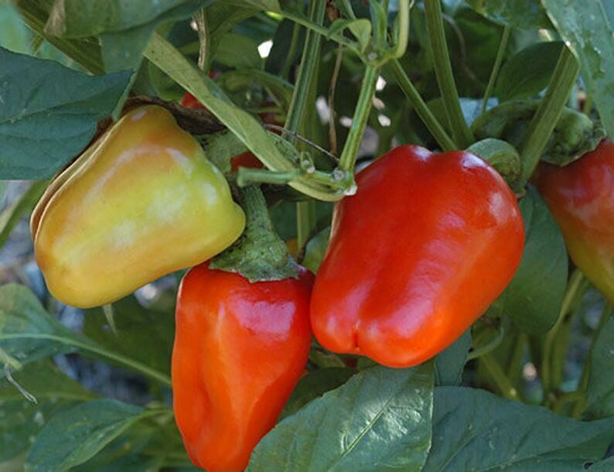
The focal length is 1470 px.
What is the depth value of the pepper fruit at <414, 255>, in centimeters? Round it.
55
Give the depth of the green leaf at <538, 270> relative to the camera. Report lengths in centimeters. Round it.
62
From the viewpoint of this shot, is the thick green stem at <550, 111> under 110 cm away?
yep
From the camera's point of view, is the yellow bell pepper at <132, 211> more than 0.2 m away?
yep
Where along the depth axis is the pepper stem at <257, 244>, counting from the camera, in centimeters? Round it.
57
